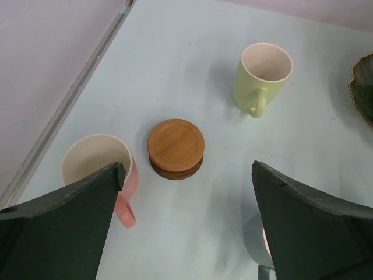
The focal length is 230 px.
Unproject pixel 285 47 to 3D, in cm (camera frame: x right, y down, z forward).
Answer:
(21.7, -21.3, 50.8)

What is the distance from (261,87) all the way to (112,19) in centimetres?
44.9

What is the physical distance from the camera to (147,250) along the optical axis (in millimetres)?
320

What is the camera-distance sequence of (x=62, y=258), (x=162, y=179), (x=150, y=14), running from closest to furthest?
(x=62, y=258) < (x=162, y=179) < (x=150, y=14)

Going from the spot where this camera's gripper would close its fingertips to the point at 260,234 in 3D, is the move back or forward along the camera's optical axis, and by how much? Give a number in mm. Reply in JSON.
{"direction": "forward", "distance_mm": 95}

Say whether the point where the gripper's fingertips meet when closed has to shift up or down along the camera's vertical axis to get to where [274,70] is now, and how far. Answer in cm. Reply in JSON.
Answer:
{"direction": "up", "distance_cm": 13.7}

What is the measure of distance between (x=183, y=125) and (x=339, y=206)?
0.308 metres

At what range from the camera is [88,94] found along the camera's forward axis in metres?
0.432

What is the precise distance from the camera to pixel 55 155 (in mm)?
376

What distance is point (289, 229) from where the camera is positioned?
0.095 m

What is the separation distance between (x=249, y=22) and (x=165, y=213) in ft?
1.550

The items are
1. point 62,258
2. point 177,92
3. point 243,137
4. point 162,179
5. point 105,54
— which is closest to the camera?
point 62,258

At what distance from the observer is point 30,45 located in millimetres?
369

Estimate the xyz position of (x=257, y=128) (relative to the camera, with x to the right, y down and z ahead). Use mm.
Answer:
(126, -24, 413)

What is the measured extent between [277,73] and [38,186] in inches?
16.66

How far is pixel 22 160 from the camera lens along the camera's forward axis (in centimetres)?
40.8

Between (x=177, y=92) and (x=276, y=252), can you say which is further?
(x=177, y=92)

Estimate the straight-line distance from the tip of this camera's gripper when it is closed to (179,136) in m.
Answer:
0.218

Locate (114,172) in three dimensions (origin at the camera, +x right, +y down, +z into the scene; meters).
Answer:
(-0.046, 0.018, 0.140)

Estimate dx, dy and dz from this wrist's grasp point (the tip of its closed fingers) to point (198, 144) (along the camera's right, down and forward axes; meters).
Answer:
(0.018, -0.014, 0.212)

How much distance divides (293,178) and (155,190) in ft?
0.744

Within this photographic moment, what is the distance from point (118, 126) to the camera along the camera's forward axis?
40.4 cm

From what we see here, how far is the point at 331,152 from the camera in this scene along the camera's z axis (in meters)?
0.399

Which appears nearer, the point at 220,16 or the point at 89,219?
the point at 89,219

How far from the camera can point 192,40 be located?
1.653ft

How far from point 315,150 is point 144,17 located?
471 mm

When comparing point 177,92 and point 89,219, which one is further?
point 177,92
